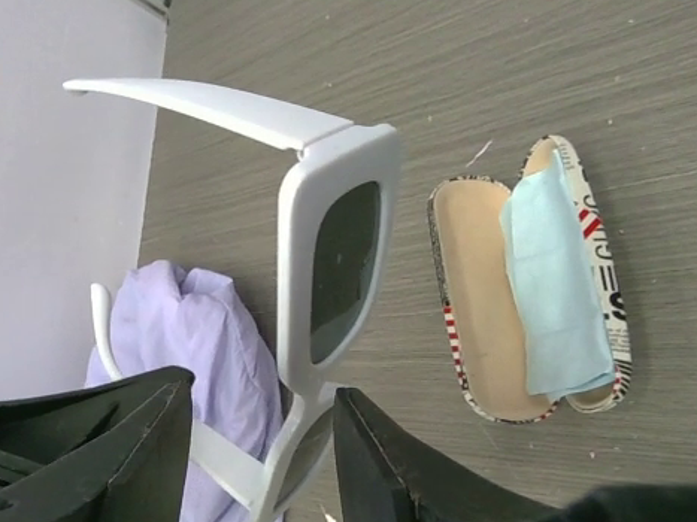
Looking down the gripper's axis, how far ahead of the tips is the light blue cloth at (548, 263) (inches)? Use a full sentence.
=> Measured along the approach axis, the fingertips are short of the light blue cloth at (548, 263) by 6.7 in.
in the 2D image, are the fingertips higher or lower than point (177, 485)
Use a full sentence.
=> The fingertips are higher in the 2D image.
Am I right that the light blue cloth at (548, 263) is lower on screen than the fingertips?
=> No.
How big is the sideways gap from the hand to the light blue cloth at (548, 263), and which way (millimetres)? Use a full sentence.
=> In the left-right direction, the light blue cloth at (548, 263) is displaced from the claw by 168 mm right.
